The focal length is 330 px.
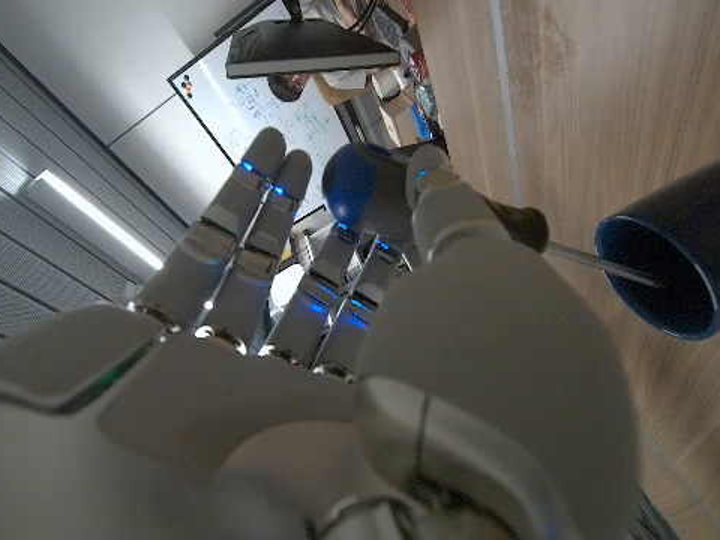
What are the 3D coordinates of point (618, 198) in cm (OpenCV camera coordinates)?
(27.1, -6.9, 37.7)

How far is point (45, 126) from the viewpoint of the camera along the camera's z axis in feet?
5.561

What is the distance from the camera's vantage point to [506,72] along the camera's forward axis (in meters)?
0.450

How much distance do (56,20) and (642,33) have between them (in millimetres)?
2558

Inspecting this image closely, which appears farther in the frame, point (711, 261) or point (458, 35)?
point (458, 35)

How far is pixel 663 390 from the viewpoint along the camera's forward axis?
1.558 feet

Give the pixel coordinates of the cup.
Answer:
(711, 269)

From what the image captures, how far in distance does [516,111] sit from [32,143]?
2.207 metres

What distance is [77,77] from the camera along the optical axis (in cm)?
184.1

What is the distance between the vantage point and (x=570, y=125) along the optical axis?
0.389 metres

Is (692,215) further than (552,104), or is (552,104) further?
(552,104)

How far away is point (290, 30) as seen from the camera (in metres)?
0.837

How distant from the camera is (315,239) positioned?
274.7 centimetres

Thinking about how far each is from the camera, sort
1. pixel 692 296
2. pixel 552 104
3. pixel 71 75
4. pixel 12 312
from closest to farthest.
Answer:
pixel 692 296 → pixel 552 104 → pixel 12 312 → pixel 71 75

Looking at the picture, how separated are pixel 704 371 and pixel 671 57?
1.018 ft

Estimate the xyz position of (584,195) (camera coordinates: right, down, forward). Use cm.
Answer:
(26.9, -8.3, 42.9)

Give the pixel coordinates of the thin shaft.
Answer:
(606, 264)

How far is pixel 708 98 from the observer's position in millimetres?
252

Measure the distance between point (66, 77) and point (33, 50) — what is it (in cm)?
16.4
